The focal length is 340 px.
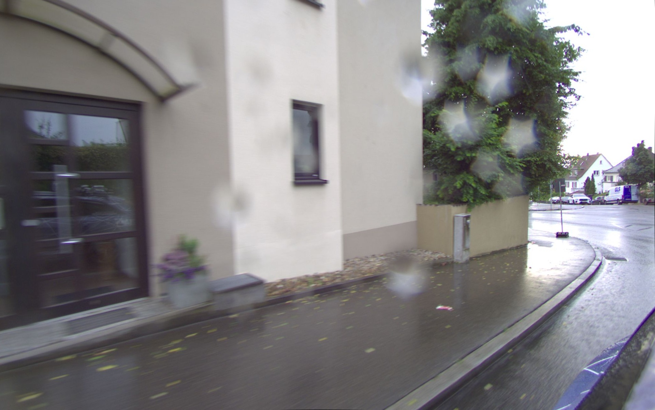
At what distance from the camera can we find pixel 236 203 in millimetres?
4629

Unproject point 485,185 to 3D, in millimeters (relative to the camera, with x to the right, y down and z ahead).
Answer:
(4397, -422, 9173)

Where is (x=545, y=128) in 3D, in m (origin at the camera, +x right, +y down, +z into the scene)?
(6.81, -2.13, 10.38)

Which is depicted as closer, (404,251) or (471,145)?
(404,251)

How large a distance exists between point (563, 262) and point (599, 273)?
2.24 ft

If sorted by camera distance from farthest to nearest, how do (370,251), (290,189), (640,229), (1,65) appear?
(640,229)
(370,251)
(290,189)
(1,65)

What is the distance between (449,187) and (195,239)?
21.4 feet

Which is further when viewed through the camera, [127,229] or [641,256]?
[641,256]

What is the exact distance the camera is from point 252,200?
4796 millimetres

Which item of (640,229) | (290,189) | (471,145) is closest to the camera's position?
(290,189)

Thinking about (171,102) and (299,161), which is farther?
(299,161)

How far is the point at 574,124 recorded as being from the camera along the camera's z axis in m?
11.9

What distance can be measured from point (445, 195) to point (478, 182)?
1.78 meters

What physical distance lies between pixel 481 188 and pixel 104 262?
7851mm

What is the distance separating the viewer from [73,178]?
3.46 meters

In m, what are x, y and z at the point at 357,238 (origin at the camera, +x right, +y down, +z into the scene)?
(0.72, 0.75, 7.08)

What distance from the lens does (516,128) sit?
10.7 m

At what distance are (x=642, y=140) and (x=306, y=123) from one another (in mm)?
54880

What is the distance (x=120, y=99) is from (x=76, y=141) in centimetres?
62

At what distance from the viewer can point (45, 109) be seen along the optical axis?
10.7 ft

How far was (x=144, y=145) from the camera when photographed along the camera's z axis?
3874mm

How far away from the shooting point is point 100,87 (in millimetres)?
3499

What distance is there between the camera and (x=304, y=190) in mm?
5430
